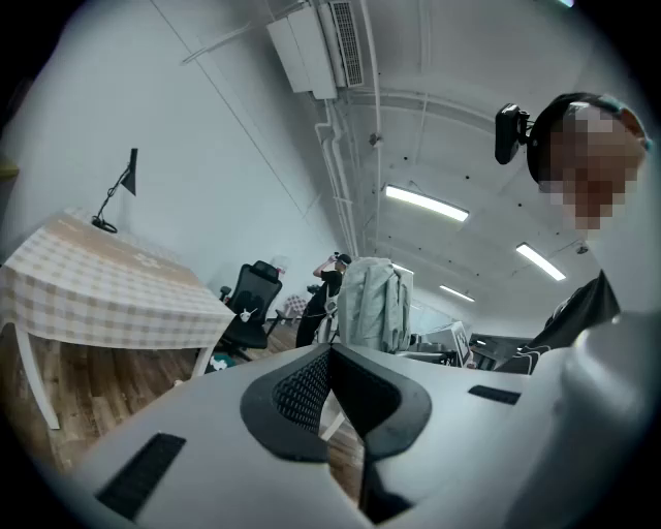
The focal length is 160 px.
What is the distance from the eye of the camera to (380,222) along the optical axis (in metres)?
3.646

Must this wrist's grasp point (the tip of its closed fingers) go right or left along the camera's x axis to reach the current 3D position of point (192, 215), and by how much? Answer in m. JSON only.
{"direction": "left", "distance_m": 1.173}

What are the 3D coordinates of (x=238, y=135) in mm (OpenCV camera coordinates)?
(-825, -1161, 1050)

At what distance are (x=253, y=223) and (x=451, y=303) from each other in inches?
230.00

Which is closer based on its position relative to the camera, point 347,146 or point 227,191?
point 227,191

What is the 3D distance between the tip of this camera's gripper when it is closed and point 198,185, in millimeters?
1572

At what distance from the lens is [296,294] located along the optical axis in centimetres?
308.1

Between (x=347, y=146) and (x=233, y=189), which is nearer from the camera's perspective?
(x=233, y=189)

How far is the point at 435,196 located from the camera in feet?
7.021

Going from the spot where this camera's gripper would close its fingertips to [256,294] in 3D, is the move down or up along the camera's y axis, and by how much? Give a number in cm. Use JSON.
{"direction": "down", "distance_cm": 25.5}

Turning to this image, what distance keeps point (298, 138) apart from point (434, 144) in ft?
5.652

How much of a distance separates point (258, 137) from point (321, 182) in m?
1.297

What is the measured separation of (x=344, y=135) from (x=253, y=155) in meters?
1.145

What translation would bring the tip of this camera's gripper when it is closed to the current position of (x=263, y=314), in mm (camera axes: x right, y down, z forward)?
(-664, 452, 1342)

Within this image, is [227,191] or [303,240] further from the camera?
[303,240]

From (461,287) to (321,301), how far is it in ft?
14.892

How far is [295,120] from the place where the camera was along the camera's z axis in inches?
56.31

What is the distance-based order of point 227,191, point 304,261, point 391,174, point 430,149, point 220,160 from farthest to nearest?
point 304,261 → point 391,174 → point 430,149 → point 227,191 → point 220,160

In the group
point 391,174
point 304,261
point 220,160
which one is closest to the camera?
point 220,160

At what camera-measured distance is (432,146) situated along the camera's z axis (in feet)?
4.961

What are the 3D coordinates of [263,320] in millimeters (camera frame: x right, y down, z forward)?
(-657, 568, 1443)

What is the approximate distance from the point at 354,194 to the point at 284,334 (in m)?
2.672

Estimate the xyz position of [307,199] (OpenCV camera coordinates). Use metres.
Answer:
(-0.341, -0.985, 2.270)

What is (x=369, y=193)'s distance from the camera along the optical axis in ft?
9.899

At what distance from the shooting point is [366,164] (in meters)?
2.328

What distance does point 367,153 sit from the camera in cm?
212.5

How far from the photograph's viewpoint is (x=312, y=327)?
1757mm
